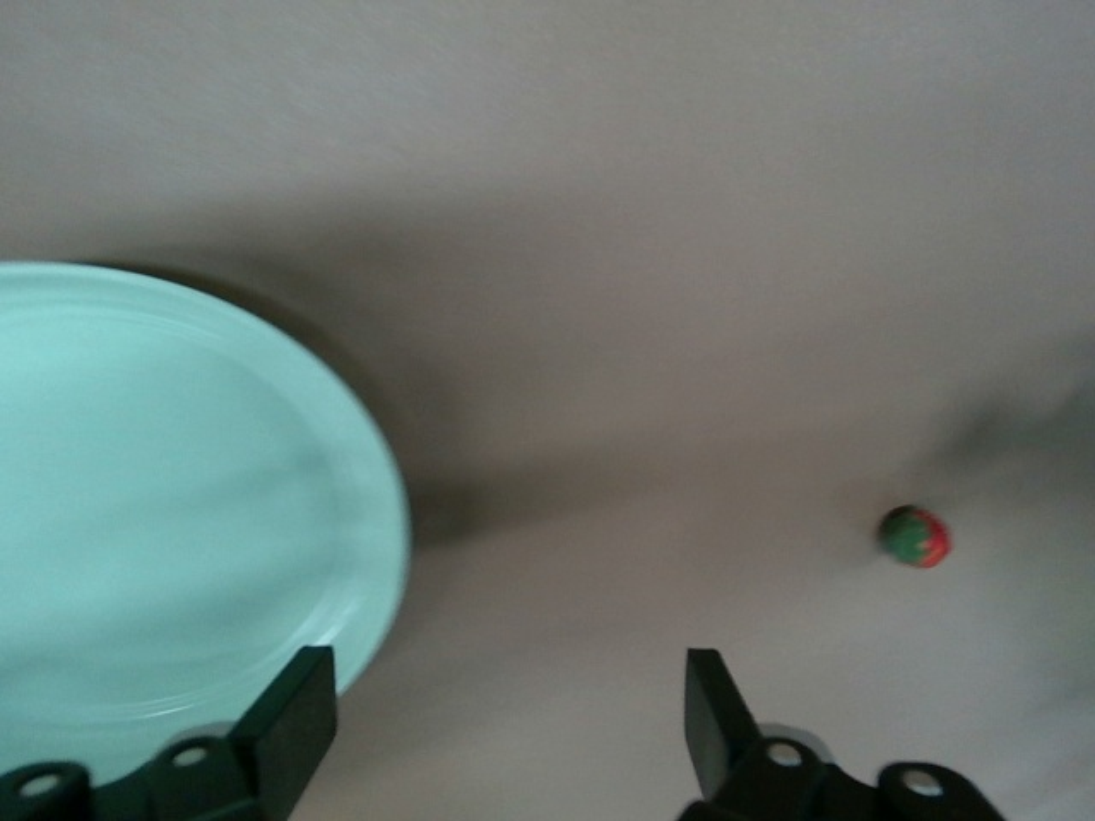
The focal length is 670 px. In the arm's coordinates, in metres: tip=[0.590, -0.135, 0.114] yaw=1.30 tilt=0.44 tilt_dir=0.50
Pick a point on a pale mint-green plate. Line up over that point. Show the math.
Pale mint-green plate: pixel (202, 508)
Where the gripper would land: (434, 463)
Error right in the image ≈ -0.086 m
Error up in the image ≈ -0.002 m
Image right, in the arm's axes = (cos(yaw), sin(yaw)) = (cos(1.30), sin(1.30)) = (0.267, 0.964)
Image up, in the arm's axes = (-sin(yaw), cos(yaw)) = (-0.964, 0.267)
Move = error right × image right + error up × image up = -0.086 × (0.267, 0.964) + (-0.002) × (-0.964, 0.267) = (-0.021, -0.083) m
New position = tip + move = (0.590, -0.135) + (-0.021, -0.083) = (0.569, -0.218) m
Length of the move = √((-0.021)² + (-0.083)²) = 0.086 m
Already lined up (within 0.02 m)? 0.086 ≥ 0.02, so no
